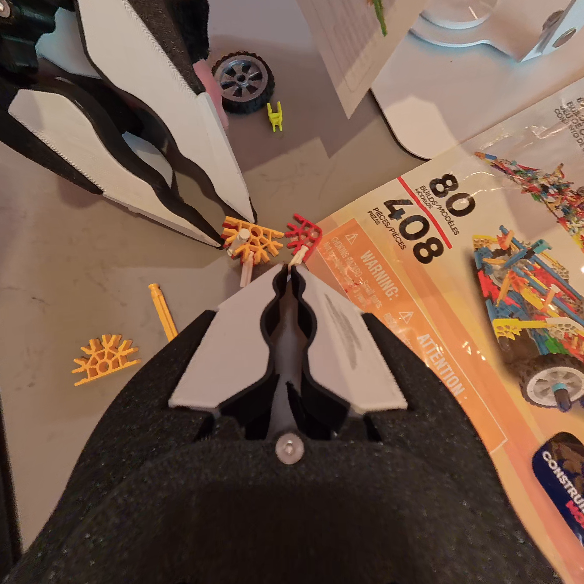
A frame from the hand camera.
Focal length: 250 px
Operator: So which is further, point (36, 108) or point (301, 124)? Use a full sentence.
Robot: Between point (36, 108) and point (301, 124), the object deeper in the scene is point (301, 124).
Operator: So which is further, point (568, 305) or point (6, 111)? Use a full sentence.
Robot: Between point (568, 305) and point (6, 111), the object deeper in the scene is point (568, 305).
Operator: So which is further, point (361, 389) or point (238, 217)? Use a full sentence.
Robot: Between point (361, 389) and point (238, 217), the object deeper in the scene is point (238, 217).
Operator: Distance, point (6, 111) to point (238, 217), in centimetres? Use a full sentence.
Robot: Measured point to point, point (6, 111) and point (238, 217) are 10.7cm apart.
